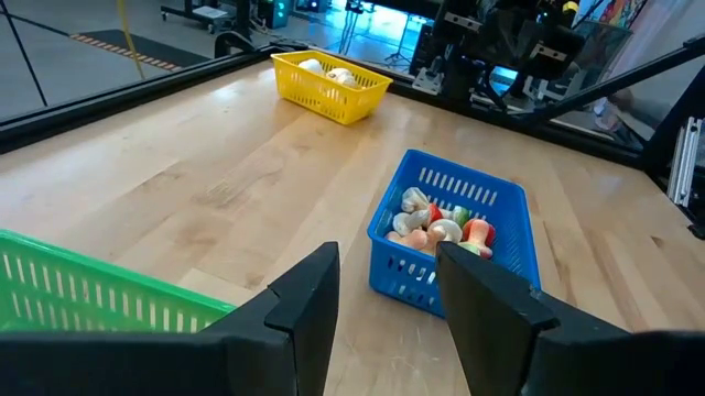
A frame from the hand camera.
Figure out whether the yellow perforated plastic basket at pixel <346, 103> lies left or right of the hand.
Should be left.
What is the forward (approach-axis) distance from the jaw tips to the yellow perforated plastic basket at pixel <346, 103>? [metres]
0.411 metres in the pointing direction.
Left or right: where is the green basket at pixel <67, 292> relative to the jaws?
Left, no doubt.
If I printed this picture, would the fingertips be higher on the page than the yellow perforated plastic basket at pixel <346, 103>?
No.
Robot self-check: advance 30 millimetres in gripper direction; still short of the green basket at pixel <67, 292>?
Yes
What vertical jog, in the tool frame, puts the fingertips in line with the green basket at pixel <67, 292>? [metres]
It's 0.046 metres down in the gripper's frame.
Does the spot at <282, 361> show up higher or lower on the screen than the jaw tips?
The spot at <282, 361> is lower in the camera image.
